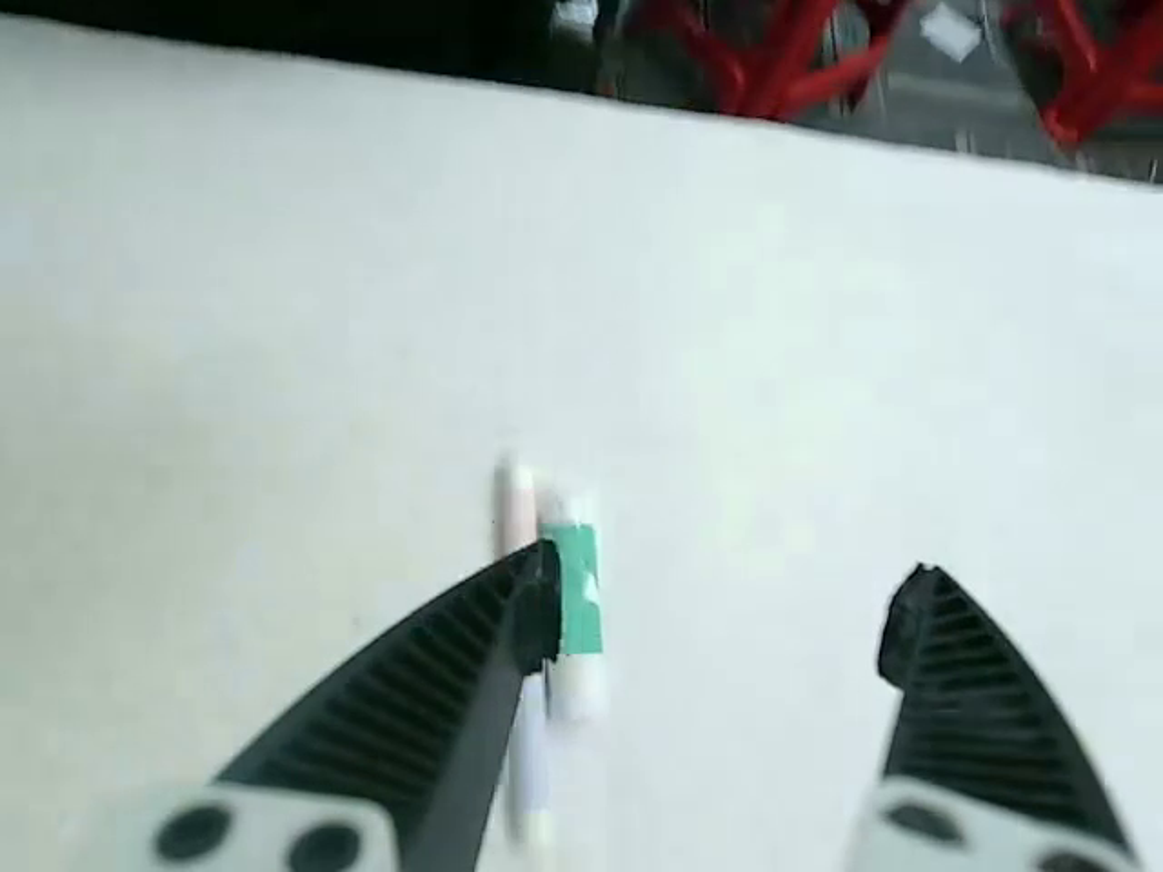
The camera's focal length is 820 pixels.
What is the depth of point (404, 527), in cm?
31.8
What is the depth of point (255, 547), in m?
0.30
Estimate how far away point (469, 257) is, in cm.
36.4
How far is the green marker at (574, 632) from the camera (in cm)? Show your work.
True size ≈ 8.7 cm
Edge pixels: (565, 497), (580, 720)
Size in pixels = √((580 − 565)² + (720 − 497)²) = 224 px
Depth = focal length × true size ÷ size in pixels = 820 × 8.7 ÷ 224 = 31.8 cm
